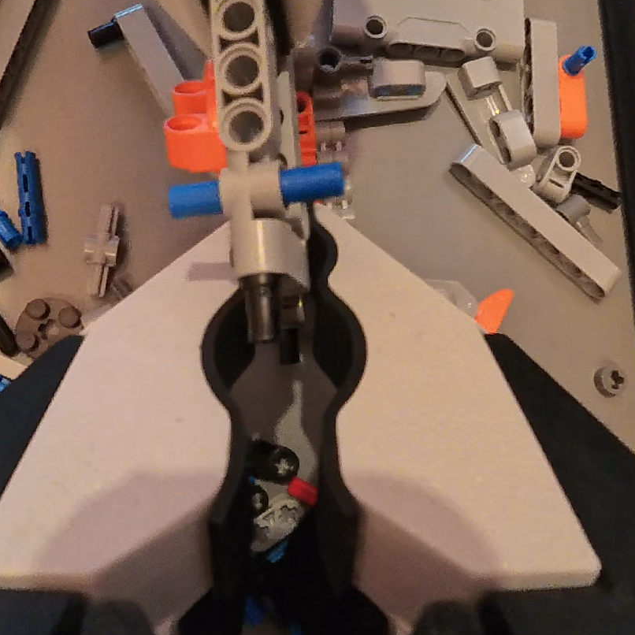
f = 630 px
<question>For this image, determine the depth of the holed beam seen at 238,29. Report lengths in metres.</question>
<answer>0.086 m or so.</answer>
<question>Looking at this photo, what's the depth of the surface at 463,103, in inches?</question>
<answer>About 7.1 in.</answer>
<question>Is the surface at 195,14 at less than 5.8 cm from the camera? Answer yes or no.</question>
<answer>no</answer>
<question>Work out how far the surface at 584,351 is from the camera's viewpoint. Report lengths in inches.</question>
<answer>That's 7.1 in.</answer>
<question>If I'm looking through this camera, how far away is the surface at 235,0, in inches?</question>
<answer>Depth: 3.2 in.</answer>
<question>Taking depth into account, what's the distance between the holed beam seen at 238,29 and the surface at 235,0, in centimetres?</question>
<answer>I get 0.5 cm.</answer>
